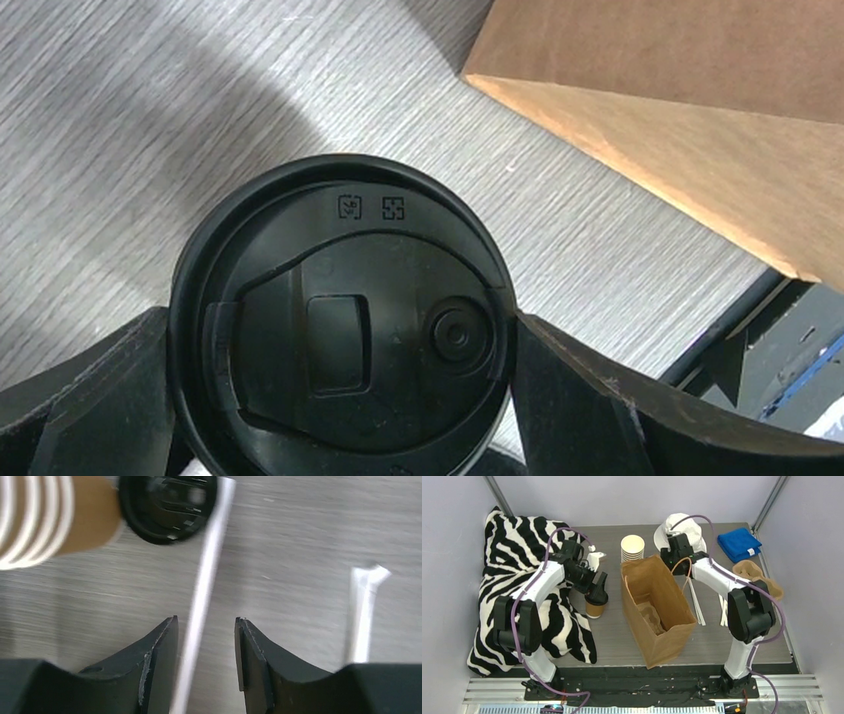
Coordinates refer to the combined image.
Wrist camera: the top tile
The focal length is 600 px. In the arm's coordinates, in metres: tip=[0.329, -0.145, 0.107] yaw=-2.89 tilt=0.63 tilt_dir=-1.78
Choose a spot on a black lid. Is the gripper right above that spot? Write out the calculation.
Black lid: pixel (343, 338)
Going straight down, the gripper lands at: (346, 321)
Error right in the picture ~ -0.006 m
Error up in the picture ~ 0.005 m (measured in the arm's xy plane; from this camera angle, the point appears below the landing spot)
Picture right, in the arm's axes = (cos(yaw), sin(yaw)) = (cos(-2.89), sin(-2.89)) = (-0.969, -0.249)
Picture up, in the arm's axes = (-sin(yaw), cos(yaw)) = (0.249, -0.969)
Move = error right * picture right + error up * picture up = -0.006 * (-0.969, -0.249) + 0.005 * (0.249, -0.969) = (0.007, -0.003) m
Goal = tip + move = (0.329, -0.145) + (0.007, -0.003) = (0.336, -0.148) m
Distance to move = sqrt(0.007**2 + (-0.003)**2) = 0.008 m
Lined up (within 0.02 m)? 0.008 < 0.02, so yes
